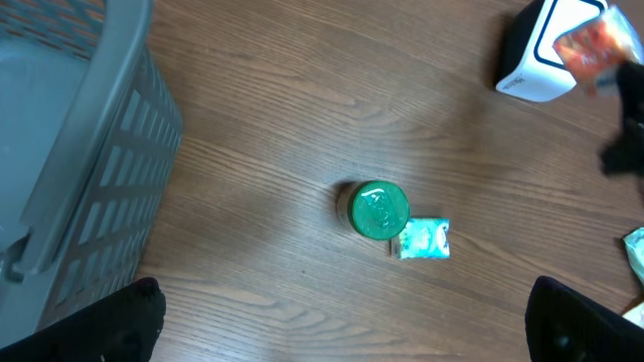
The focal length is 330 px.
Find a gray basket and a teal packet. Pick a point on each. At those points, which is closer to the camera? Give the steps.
Gray basket: at (91, 117), depth ~ 13.3 cm
Teal packet: at (421, 241), depth ~ 41.6 cm
Compare the depths: 13.3 < 41.6
Closer to the camera: gray basket
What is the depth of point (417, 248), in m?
0.415
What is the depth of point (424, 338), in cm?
44.5
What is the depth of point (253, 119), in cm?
41.8
